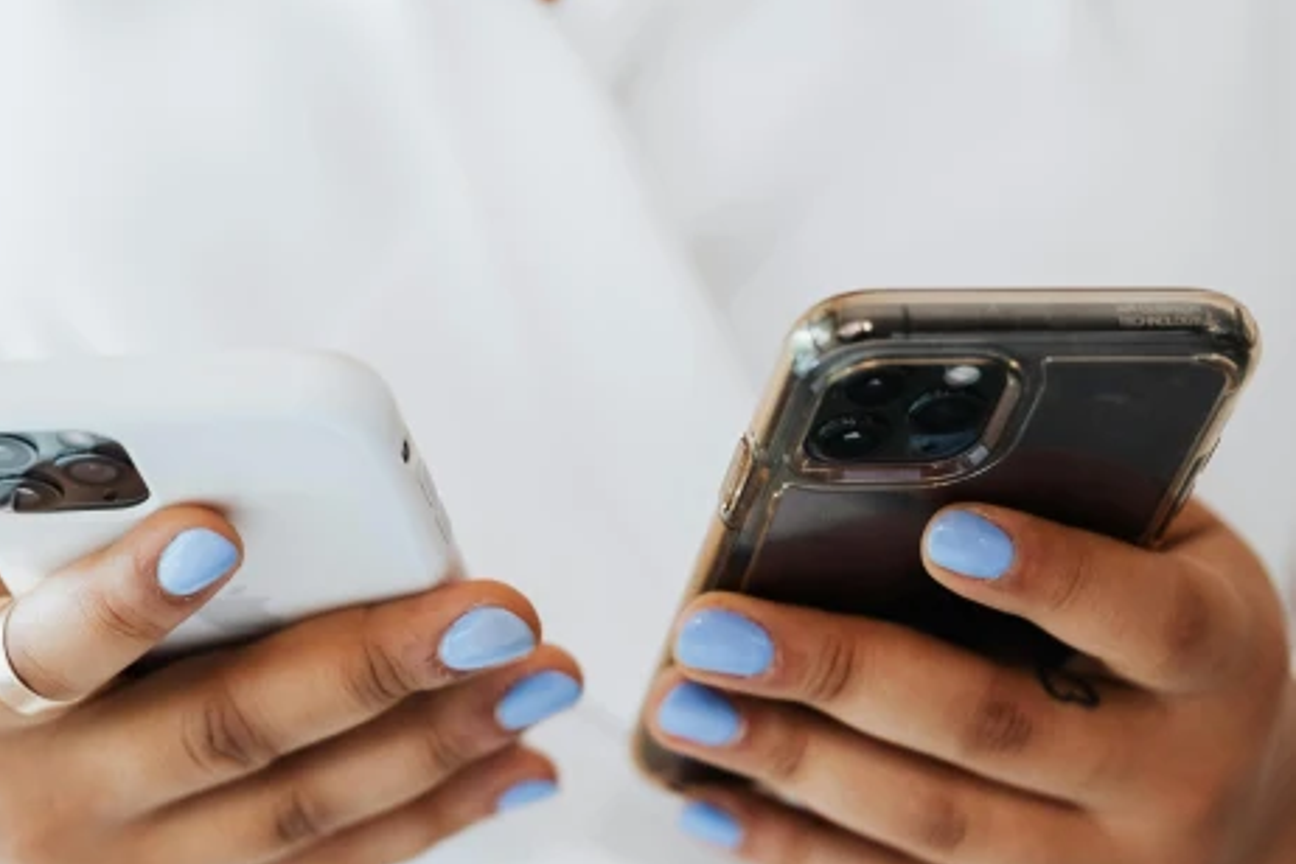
farther from camera (point (461, 831) vs the black smartphone @ (963, 439)) = point (461, 831)
dist point (994, 441) to the white phone case @ (220, 455) (inches) = 5
depth of the white phone case @ (220, 455) (inches) = 16
